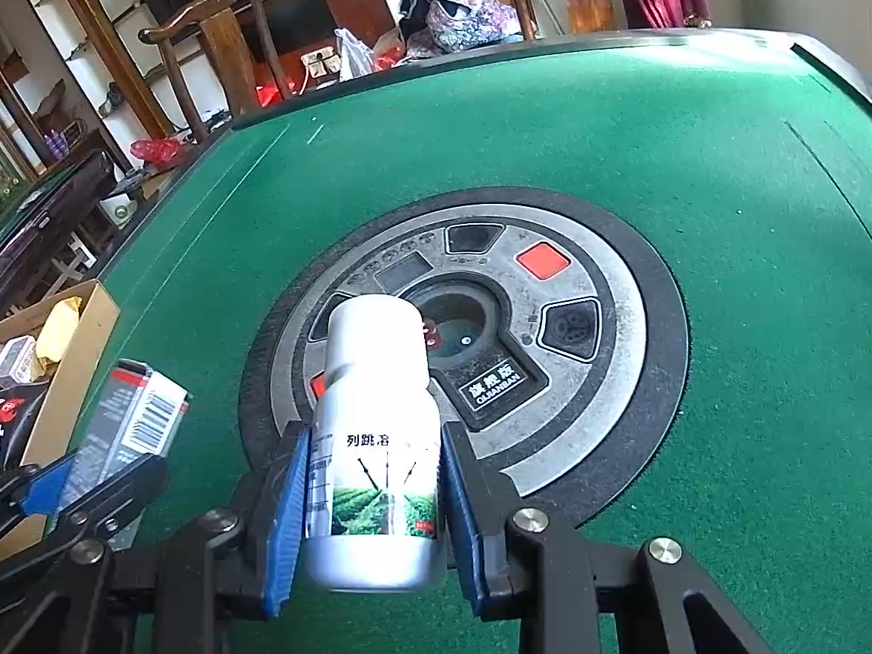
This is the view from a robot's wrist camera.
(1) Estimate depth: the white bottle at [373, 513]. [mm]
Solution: About 91 mm from the camera.
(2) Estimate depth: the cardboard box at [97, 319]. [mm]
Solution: About 335 mm from the camera.
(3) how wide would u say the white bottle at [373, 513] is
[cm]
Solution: Best guess: 3.0 cm.
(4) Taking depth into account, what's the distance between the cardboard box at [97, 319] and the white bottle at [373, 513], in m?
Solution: Roughly 0.341 m.
